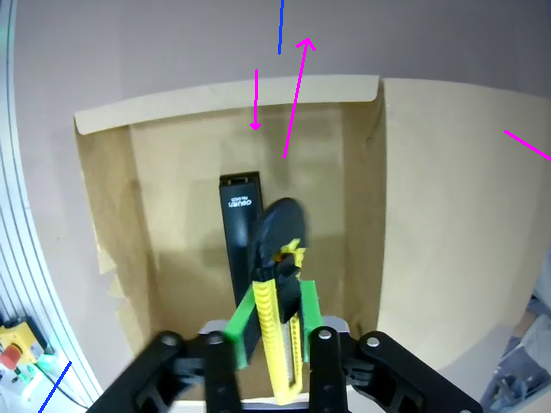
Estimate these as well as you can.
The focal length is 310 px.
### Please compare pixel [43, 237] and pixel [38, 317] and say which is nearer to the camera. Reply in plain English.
Between pixel [38, 317] and pixel [43, 237], the nearer to the camera turns out to be pixel [43, 237].

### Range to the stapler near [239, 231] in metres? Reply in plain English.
The z-distance from the camera to the stapler near [239, 231] is 0.224 m.

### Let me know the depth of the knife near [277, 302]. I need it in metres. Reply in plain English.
Measured from the camera, the knife near [277, 302] is 0.126 m away.

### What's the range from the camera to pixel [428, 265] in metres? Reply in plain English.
Relative to the camera, pixel [428, 265] sits at a depth of 0.195 m.

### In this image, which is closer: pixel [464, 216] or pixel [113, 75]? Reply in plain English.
Comparing pixel [464, 216] with pixel [113, 75], the nearer to the camera is pixel [464, 216].

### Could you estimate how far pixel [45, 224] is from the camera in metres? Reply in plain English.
The depth of pixel [45, 224] is 0.253 m.

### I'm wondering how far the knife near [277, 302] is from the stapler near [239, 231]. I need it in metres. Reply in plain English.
The direct distance between the stapler near [239, 231] and the knife near [277, 302] works out to 0.104 m.

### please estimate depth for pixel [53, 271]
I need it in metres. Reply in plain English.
In this image, the depth of pixel [53, 271] is roughly 0.269 m.

